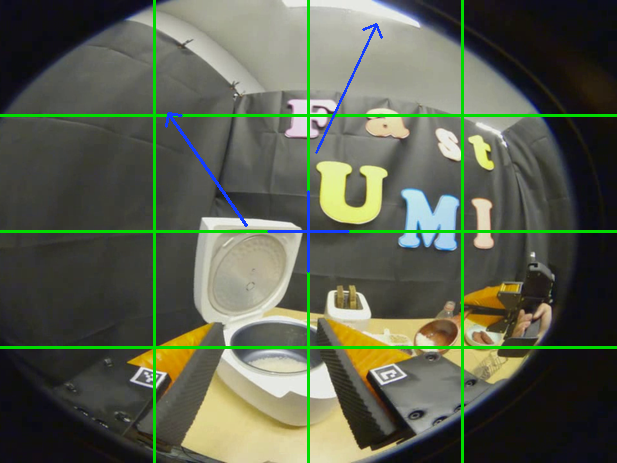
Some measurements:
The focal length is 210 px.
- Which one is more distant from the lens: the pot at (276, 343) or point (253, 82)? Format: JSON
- {"answer": "point (253, 82)"}
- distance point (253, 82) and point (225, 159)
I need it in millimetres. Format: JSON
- {"answer_mm": 2145}
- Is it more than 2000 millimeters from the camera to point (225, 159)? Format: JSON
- {"answer": false}
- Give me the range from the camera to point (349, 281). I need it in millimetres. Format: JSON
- {"answer_mm": 947}
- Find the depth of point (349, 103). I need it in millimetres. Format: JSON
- {"answer_mm": 1002}
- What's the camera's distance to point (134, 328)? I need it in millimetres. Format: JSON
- {"answer_mm": 482}
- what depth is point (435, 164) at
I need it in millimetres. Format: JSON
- {"answer_mm": 935}
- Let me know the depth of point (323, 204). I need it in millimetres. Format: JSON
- {"answer_mm": 959}
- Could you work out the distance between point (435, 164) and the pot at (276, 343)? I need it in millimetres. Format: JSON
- {"answer_mm": 1200}
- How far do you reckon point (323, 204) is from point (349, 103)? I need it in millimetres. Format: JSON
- {"answer_mm": 762}
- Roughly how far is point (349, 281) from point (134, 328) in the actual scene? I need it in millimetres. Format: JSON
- {"answer_mm": 976}
